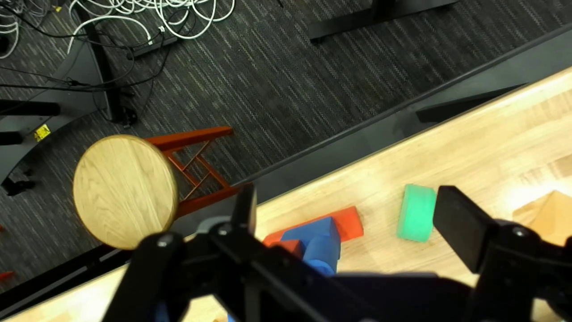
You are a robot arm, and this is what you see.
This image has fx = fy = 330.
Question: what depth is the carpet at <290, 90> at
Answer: 147.8 cm, roughly.

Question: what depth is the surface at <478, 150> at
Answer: 46.3 cm, roughly.

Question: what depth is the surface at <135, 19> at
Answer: 155.4 cm, roughly.

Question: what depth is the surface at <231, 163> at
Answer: 158.4 cm, roughly.

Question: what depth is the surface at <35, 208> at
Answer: 185.3 cm, roughly.

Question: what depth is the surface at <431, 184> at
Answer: 48.0 cm, roughly.

